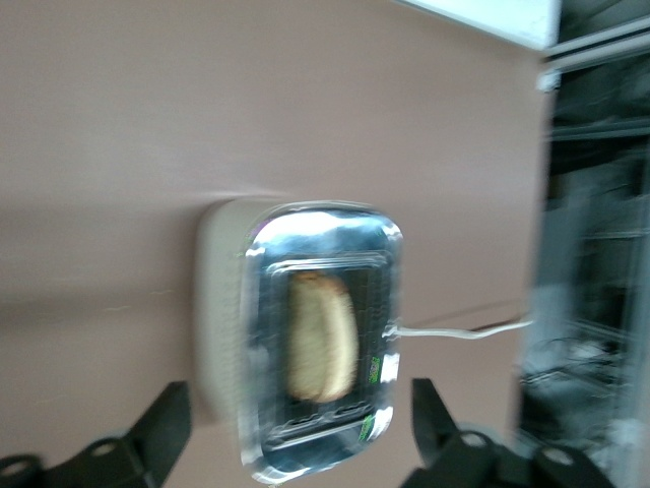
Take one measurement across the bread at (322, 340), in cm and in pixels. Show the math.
True size ≈ 10.5 cm
Edge pixels: (321, 403), (325, 275)
Size in the image = √((325 − 321)² + (403 − 275)²) = 128 px
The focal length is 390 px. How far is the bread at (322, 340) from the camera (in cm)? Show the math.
Depth = focal length × true size / size in the image = 390 × 10.5 / 128 = 32.0 cm
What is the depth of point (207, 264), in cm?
41.2
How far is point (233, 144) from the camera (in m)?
0.459
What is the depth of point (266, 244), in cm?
30.6
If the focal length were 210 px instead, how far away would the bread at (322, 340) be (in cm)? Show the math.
Depth = focal length × true size / size in the image = 210 × 10.5 / 128 = 17.2 cm
